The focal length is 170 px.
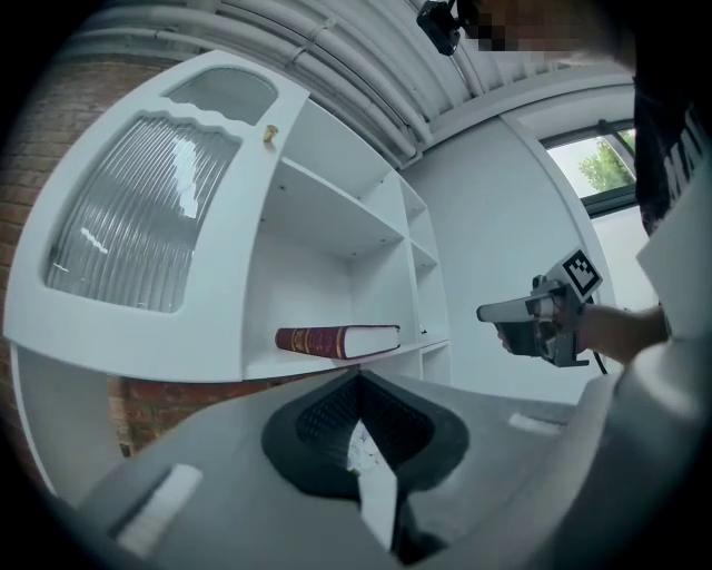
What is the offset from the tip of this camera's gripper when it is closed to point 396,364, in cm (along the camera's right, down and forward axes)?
(10.6, 17.3, 33.7)

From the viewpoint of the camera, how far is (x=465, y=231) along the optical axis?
2.942ft

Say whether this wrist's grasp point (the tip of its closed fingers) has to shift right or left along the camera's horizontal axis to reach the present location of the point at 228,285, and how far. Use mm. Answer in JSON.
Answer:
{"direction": "left", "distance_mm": 130}

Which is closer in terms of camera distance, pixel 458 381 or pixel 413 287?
pixel 413 287

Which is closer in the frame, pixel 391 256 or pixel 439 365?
pixel 391 256

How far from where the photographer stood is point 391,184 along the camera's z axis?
1.838ft

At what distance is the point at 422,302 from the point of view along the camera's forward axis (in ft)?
2.293

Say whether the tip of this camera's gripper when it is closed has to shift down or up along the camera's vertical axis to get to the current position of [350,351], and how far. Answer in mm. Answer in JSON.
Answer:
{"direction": "down", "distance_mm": 34}

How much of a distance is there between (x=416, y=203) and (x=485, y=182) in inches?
24.69

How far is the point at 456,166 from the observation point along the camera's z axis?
0.970m

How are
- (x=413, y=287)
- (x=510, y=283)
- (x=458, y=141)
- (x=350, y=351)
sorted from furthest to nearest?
(x=458, y=141) > (x=510, y=283) > (x=413, y=287) > (x=350, y=351)

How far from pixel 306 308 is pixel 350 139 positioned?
21.88 inches

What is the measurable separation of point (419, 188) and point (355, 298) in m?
1.101

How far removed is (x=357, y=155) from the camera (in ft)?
1.640

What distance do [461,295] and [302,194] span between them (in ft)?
3.056

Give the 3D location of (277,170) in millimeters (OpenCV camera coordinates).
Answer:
(-137, -200, 243)

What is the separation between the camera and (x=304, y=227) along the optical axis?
416mm

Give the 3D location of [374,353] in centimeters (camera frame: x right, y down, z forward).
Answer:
(2.8, 10.9, 25.6)

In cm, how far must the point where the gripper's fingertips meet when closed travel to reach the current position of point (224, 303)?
13.8

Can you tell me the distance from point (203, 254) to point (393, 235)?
1.452ft

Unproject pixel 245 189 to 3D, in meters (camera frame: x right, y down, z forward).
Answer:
(-0.132, -0.114, 0.162)

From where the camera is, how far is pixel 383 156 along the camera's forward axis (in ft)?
3.624

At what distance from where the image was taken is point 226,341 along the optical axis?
0.414 feet

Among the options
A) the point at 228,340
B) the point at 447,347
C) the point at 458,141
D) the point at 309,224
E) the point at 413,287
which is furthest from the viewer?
the point at 458,141

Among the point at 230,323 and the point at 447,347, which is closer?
the point at 230,323

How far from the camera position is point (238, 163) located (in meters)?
0.157

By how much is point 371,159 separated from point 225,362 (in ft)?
2.228
